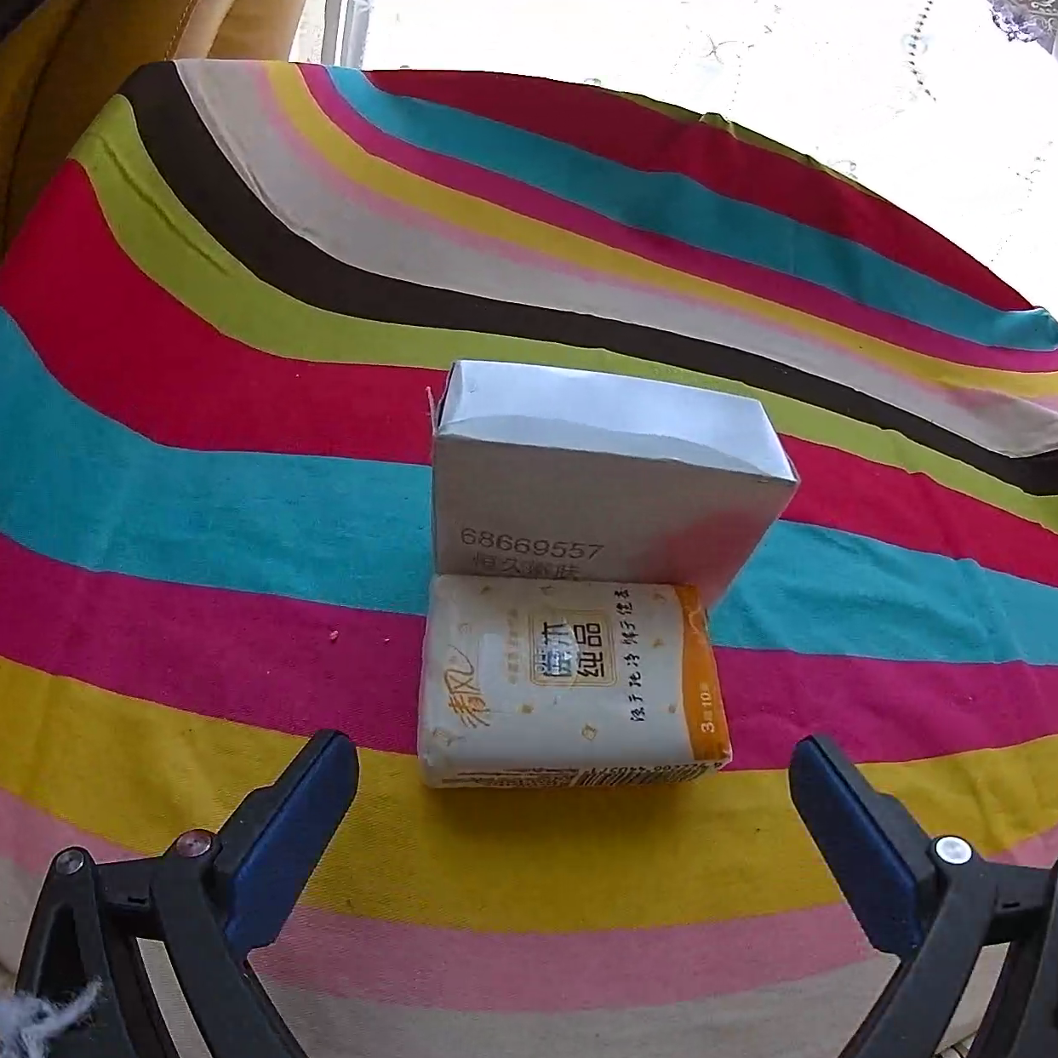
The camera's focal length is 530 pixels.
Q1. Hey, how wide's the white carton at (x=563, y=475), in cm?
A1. 5.3

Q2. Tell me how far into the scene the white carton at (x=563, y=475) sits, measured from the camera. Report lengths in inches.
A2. 4.5

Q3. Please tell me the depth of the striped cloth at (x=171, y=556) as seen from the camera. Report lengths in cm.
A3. 14.2

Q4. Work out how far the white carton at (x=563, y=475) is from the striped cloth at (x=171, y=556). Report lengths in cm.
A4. 13.9

